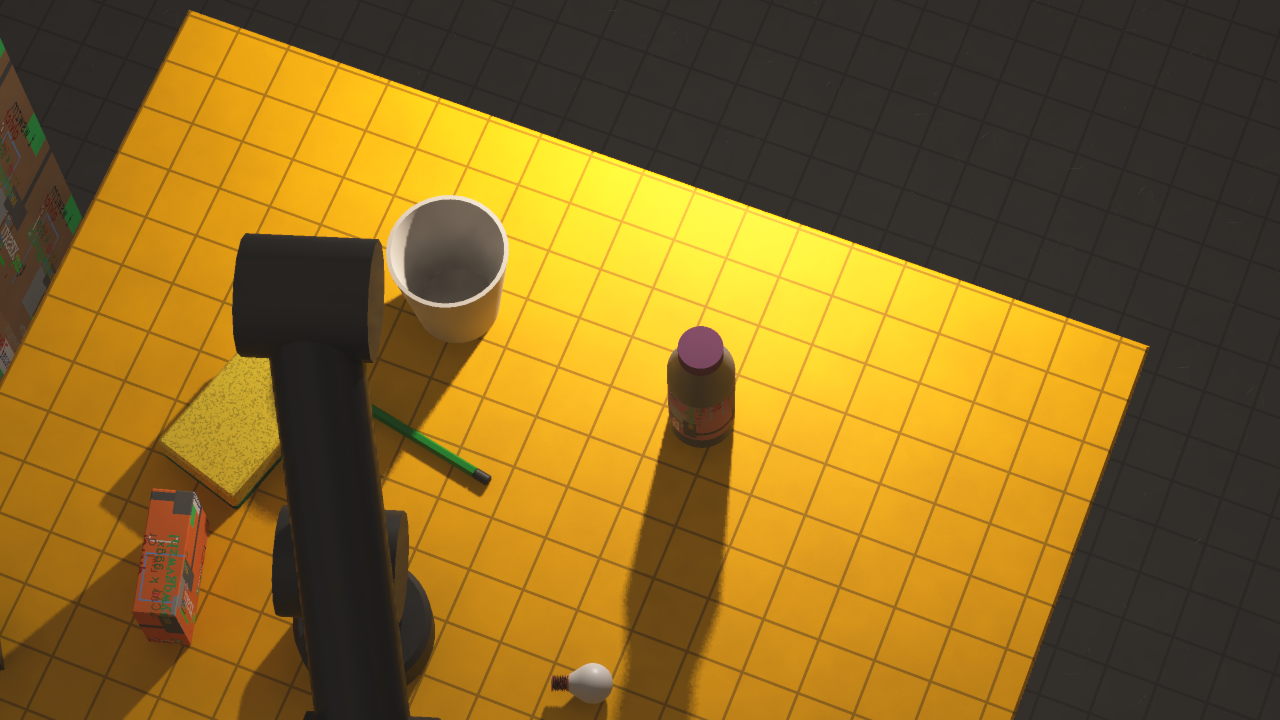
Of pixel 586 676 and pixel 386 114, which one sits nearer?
pixel 586 676

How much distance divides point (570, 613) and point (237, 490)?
0.788 ft

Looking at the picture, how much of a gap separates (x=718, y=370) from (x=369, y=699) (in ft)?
1.295

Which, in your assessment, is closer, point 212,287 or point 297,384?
point 297,384

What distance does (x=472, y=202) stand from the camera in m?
2.129

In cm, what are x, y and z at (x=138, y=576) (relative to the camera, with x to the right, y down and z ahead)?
(-32.9, 14.2, 206.3)

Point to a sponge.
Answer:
(229,432)

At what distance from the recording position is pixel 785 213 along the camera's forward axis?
2.959m

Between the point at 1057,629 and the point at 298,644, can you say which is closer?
the point at 298,644

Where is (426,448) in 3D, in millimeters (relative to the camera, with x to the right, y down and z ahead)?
(-147, 61, 2158)

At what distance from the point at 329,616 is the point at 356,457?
0.091 m

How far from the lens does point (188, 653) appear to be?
211.2cm

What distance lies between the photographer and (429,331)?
2.186 metres

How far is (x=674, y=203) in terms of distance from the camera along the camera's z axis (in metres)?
2.227

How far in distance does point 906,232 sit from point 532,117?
374 millimetres

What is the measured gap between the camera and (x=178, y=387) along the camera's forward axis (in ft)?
7.166

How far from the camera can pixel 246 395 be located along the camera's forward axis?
2.149 meters

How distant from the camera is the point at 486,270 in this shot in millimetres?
2192

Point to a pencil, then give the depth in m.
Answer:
[431,445], 2.156 m
